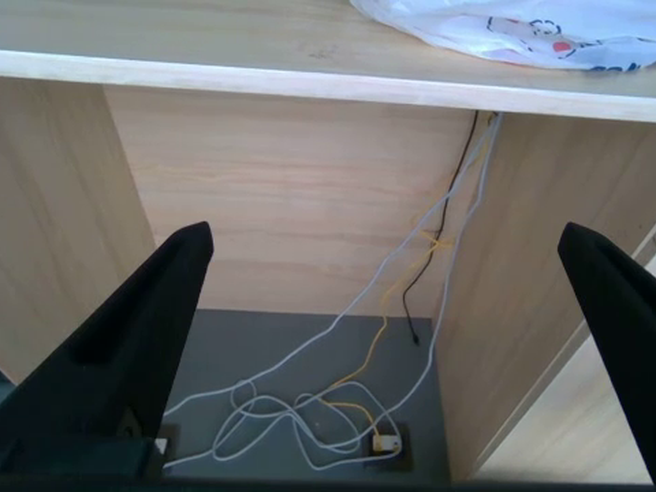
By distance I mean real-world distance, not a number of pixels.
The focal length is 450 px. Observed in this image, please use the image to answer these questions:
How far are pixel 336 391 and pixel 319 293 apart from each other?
0.26 metres

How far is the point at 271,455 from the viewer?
3.537 feet

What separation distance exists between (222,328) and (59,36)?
1.02 m

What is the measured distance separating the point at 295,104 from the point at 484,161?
0.39 metres

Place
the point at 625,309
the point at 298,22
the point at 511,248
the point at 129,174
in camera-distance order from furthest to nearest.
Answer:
the point at 129,174 → the point at 511,248 → the point at 298,22 → the point at 625,309

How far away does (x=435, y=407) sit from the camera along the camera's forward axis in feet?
3.76

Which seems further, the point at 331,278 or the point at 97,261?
the point at 331,278

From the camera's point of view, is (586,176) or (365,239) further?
(365,239)

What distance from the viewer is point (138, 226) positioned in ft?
3.46

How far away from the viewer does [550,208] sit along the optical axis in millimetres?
649

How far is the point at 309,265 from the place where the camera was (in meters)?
1.19

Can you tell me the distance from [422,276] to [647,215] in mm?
748

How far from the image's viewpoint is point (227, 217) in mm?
1088

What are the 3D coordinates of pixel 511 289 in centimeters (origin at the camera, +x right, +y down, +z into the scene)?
(31.2, 7.4, 76.3)

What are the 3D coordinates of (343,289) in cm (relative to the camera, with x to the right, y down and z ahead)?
(4.6, 11.9, 124.3)

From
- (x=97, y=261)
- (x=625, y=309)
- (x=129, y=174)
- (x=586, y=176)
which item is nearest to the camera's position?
(x=625, y=309)

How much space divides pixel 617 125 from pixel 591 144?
51mm

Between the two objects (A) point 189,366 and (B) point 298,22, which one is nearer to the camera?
(B) point 298,22

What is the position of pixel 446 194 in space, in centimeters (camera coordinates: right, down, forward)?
(26.0, -10.9, 99.8)

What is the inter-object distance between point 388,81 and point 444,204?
71.9cm

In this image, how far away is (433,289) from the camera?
3.981 ft

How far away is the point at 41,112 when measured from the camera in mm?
726

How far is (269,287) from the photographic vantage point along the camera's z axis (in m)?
1.25
